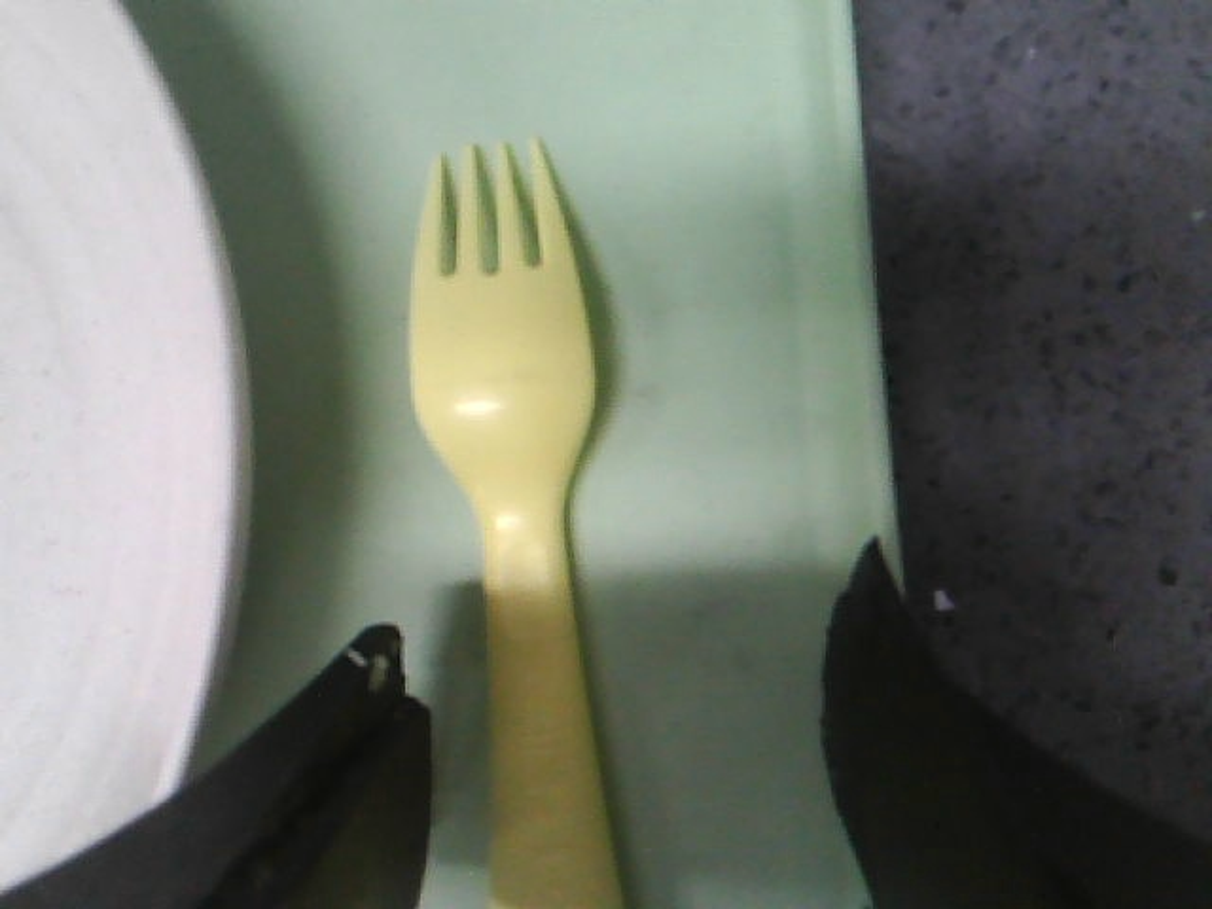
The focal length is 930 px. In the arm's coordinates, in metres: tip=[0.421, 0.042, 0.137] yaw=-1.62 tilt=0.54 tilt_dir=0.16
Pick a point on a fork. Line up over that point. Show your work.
Fork: pixel (502, 360)
Where the gripper would land: (639, 674)
Offset right in the image ~ -0.017 m
Offset up in the image ~ 0.045 m
Image right, in the arm's axes = (cos(yaw), sin(yaw)) = (cos(-1.62), sin(-1.62)) = (-0.049, -0.999)
Image up, in the arm's axes = (-sin(yaw), cos(yaw)) = (0.999, -0.049)
Move = offset right * image right + offset up * image up = -0.017 * (-0.049, -0.999) + 0.045 * (0.999, -0.049) = (0.046, 0.015) m
New position = tip + move = (0.421, 0.042) + (0.046, 0.015) = (0.467, 0.057) m
Length of the move = sqrt(0.046**2 + 0.015**2) = 0.048 m
Lined up already (within 0.02 m)? 0.048 >= 0.02, so no
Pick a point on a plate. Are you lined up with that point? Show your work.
Plate: pixel (120, 351)
Where the gripper would land: (639, 674)
Offset right in the image ~ -0.078 m
Offset up in the image ~ 0.050 m
Image right, in the arm's axes = (cos(yaw), sin(yaw)) = (cos(-1.62), sin(-1.62)) = (-0.049, -0.999)
Image up, in the arm's axes = (-sin(yaw), cos(yaw)) = (0.999, -0.049)
Move = offset right * image right + offset up * image up = -0.078 * (-0.049, -0.999) + 0.050 * (0.999, -0.049) = (0.054, 0.075) m
New position = tip + move = (0.421, 0.042) + (0.054, 0.075) = (0.475, 0.117) m
Length of the move = sqrt(0.054**2 + 0.075**2) = 0.092 m
Lined up (within 0.02 m)? 0.092 >= 0.02, so no
